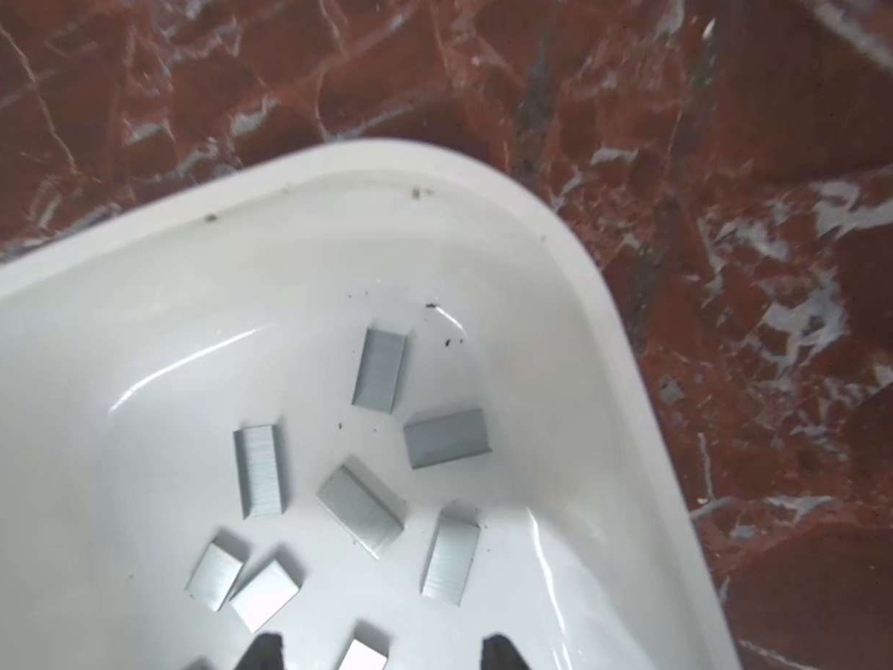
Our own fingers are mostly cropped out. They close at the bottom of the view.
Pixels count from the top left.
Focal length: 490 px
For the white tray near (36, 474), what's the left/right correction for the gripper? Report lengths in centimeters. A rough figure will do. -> 9 centimeters left.
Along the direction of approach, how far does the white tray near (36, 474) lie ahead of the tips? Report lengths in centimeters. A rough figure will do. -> 5 centimeters.
